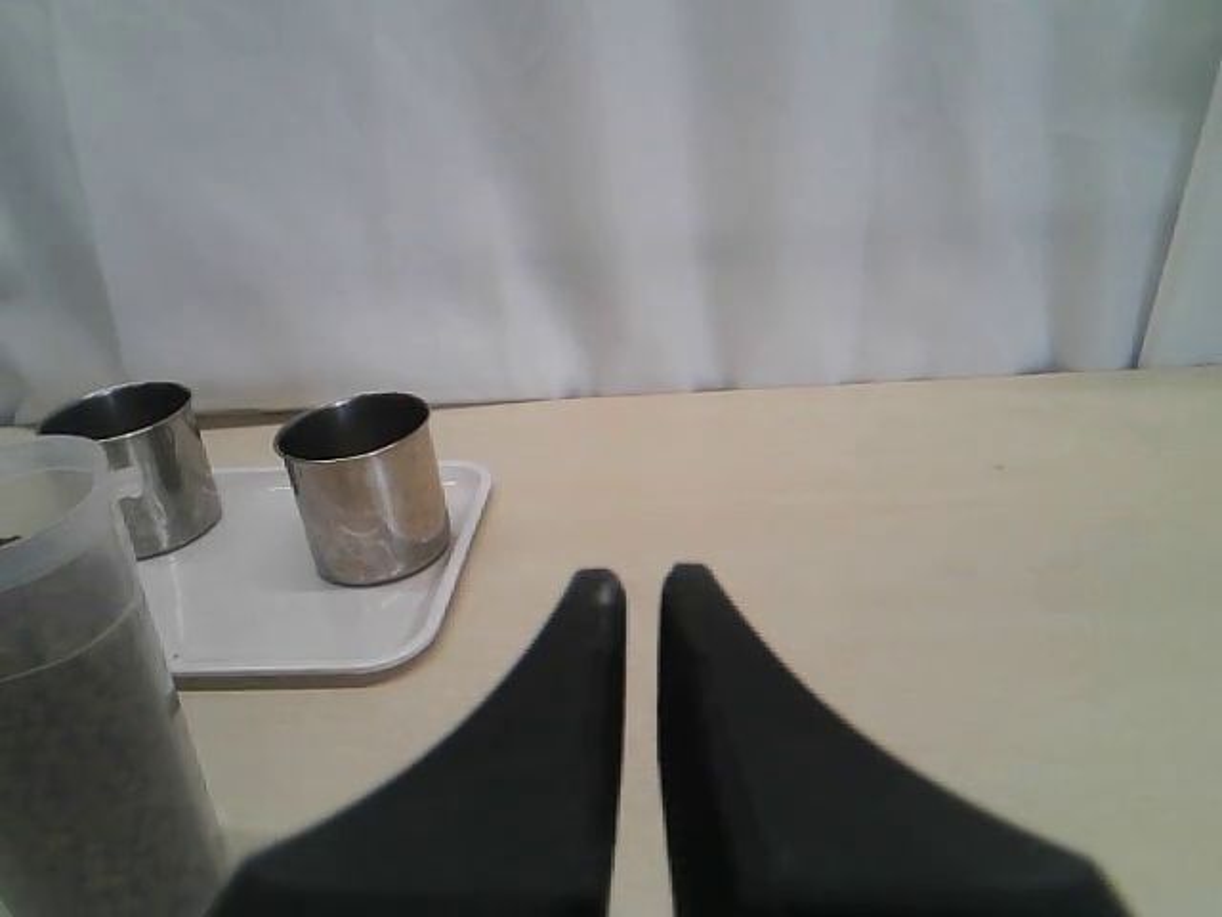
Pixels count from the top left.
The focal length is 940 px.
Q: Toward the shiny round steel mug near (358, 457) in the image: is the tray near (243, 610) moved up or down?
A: up
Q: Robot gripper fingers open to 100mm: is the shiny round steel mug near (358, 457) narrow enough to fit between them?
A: Yes
